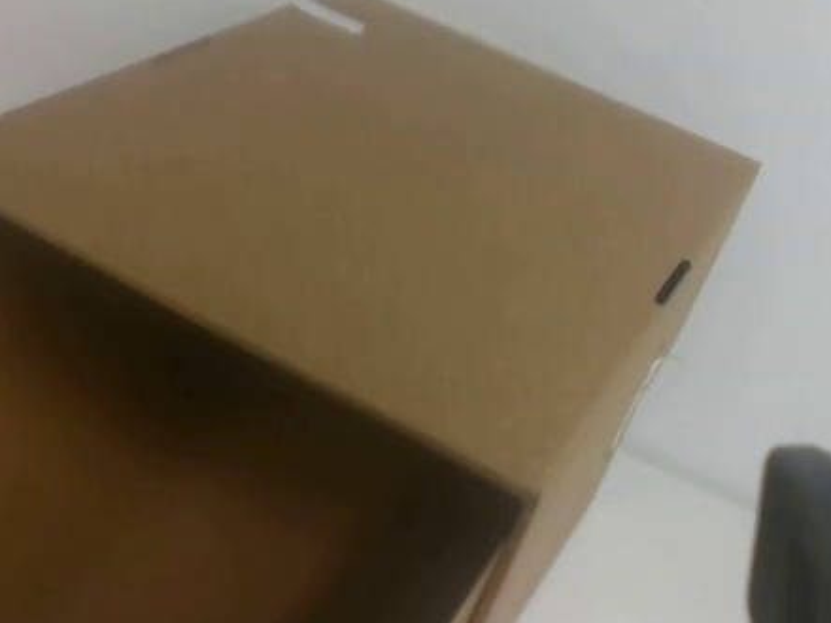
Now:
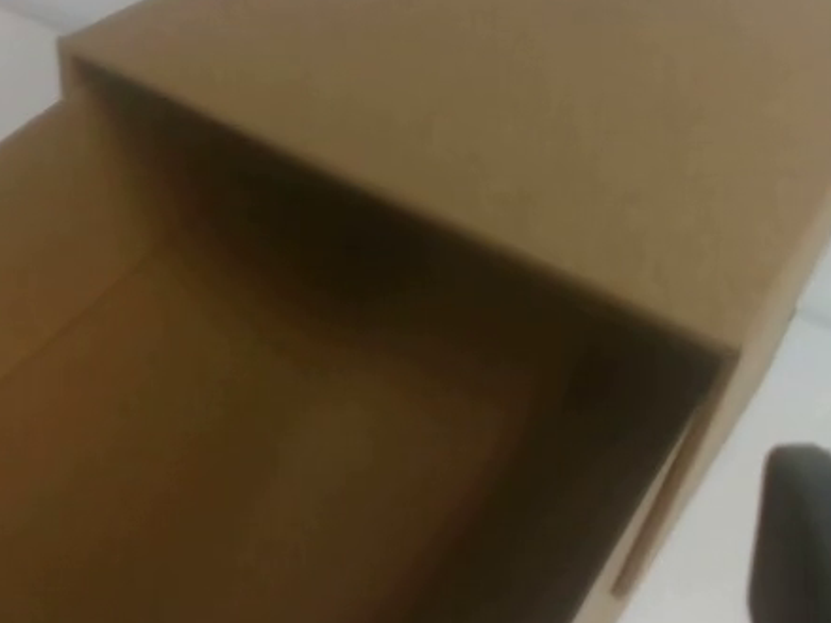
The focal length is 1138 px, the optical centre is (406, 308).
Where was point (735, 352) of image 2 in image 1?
[534, 496]
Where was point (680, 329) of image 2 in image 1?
[485, 473]
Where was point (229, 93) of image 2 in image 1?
[66, 217]
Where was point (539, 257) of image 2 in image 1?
[357, 396]
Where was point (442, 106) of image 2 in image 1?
[278, 242]
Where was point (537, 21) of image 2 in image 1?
[377, 166]
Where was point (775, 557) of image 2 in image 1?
on the gripper
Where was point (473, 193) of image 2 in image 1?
[299, 329]
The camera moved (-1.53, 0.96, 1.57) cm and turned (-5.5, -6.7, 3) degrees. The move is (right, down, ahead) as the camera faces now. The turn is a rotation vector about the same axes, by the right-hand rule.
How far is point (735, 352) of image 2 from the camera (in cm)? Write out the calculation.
In image 1: (534, 496)
Lens distortion: small
With the camera's turn undone = (534, 496) rotated by (5.5, 6.7, -3) degrees = (676, 377)
Parallax in x = 676 − 735 = -59 px
Pixels from centre = 676 − 406 = 270 px
Depth = (focal length × move right − pixels from centre × move ahead) ÷ parallax = (1138 × (-1.53) − 270 × 1.57) ÷ (-59) = (-1741.14 − 423.9) ÷ (-59) = -2165.04 ÷ (-59) = 36.7 cm
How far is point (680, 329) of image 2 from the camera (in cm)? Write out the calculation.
In image 1: (485, 473)
Lens distortion: small
With the camera's turn undone = (485, 473) rotated by (5.5, 6.7, -3) degrees = (625, 356)
Parallax in x = 625 − 680 = -55 px
Pixels from centre = 625 − 406 = 219 px
Depth = (focal length × move right − pixels from centre × move ahead) ÷ parallax = (1138 × (-1.53) − 219 × 1.57) ÷ (-55) = (-1741.14 − 343.83) ÷ (-55) = -2084.97 ÷ (-55) = 37.9 cm
